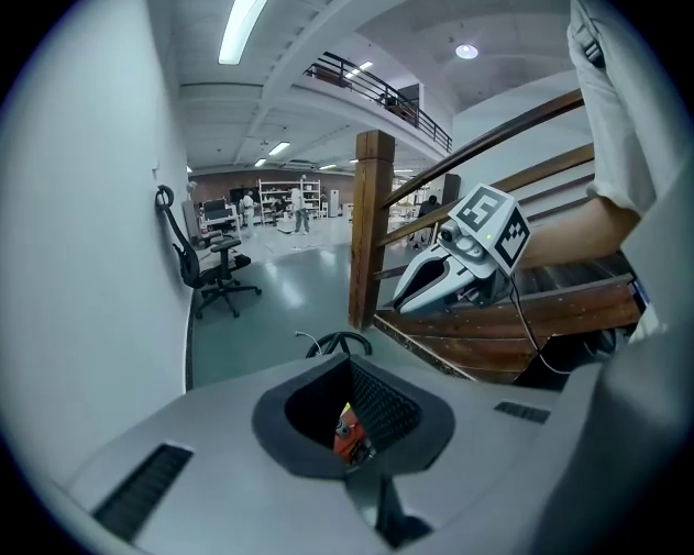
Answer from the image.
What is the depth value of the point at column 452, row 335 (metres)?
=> ~0.819 metres
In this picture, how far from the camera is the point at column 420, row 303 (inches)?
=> ~7.6 inches
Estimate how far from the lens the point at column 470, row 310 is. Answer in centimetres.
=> ~71.3 centimetres
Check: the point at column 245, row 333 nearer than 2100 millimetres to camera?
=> yes
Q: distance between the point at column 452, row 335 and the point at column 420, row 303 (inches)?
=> ~33.7 inches
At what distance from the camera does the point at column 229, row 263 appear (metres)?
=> ~1.196 metres
